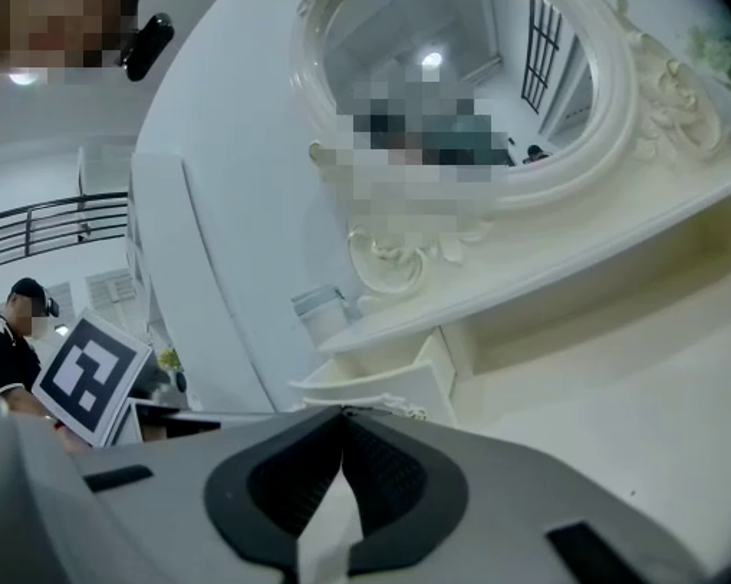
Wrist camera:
Say the depth of the spot at pixel column 244, row 178. Answer in millimetres.
Depth: 557 mm.
Camera-wise, the spot at pixel column 401, row 175 or the spot at pixel column 341, row 421, which is closer?
The spot at pixel column 341, row 421, it seems.
Is the spot at pixel column 240, row 293 nearer than 420 mm to the camera or not? Write 1 for yes and 0 for no.
0
Quick one: the spot at pixel column 477, row 401 nearer the lens than the spot at pixel column 167, row 353? Write 1 for yes and 0 for no.
1
What's the camera depth reading for the spot at pixel column 266, row 395? Answer in millimetres.
Roughly 771 mm.
Estimate, in the real 3D scene, the distance from the spot at pixel column 244, row 178 to the spot at pixel column 240, row 293. Answer in millimetres.
Just about 390 mm.
So how far is the spot at pixel column 477, row 401 from the spot at pixel column 266, row 395? Answer in millimetres.
Close to 838 mm.
